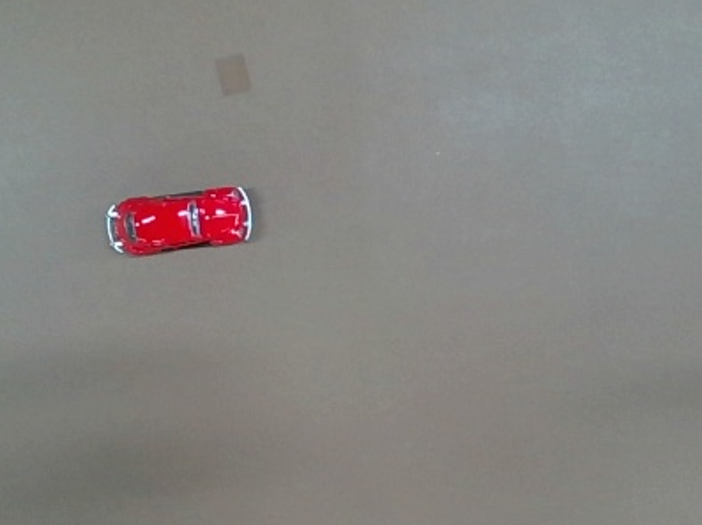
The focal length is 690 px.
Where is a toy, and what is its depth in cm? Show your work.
Location: (181, 221)
Opposite edges: (107, 231), (252, 212)
Size in pixels = √((252 − 107)² + (231 − 212)²) = 146 px
Actual size ≈ 12.0 cm
Distance from the camera = focal length × actual size / size in pixels = 690 × 12.0 / 146 = 56.7 cm
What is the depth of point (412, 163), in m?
0.556
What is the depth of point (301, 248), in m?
0.568
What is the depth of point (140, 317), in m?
0.578
